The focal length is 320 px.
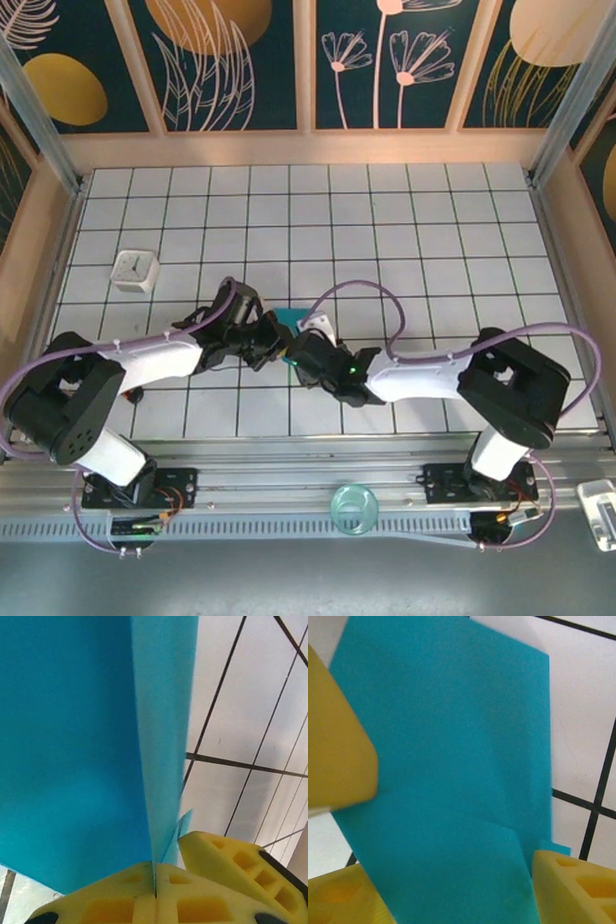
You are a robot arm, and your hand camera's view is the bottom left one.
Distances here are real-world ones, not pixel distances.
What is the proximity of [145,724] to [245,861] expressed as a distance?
0.08m

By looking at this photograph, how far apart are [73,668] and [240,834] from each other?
10.41 inches

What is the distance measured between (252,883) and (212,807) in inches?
3.95

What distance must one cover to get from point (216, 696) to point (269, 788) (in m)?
0.18

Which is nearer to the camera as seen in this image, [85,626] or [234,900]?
[234,900]

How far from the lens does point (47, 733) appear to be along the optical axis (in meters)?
0.10

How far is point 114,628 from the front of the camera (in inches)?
4.06

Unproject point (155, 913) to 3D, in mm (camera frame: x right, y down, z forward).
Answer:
(0, 29, 64)

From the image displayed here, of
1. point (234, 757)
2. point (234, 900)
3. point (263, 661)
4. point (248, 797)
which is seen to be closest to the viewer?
point (234, 900)

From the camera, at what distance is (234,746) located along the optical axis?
8.88 inches

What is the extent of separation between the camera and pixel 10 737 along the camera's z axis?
0.302 ft

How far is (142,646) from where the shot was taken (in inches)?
4.62

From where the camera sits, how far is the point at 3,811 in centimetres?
10.2

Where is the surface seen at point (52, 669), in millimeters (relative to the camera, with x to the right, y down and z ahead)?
(-30, -30, 92)

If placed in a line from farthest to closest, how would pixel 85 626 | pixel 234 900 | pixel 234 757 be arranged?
pixel 234 757
pixel 85 626
pixel 234 900

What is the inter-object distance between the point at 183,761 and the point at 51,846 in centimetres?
8.9

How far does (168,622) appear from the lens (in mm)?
127

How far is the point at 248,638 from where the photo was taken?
0.18m

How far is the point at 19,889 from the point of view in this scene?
12.3cm

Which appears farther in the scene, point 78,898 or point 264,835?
point 264,835

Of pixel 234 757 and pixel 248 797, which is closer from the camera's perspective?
pixel 234 757

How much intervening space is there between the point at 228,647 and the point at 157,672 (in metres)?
0.06

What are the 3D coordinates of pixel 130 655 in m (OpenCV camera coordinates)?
(-0.008, -0.042, 0.113)
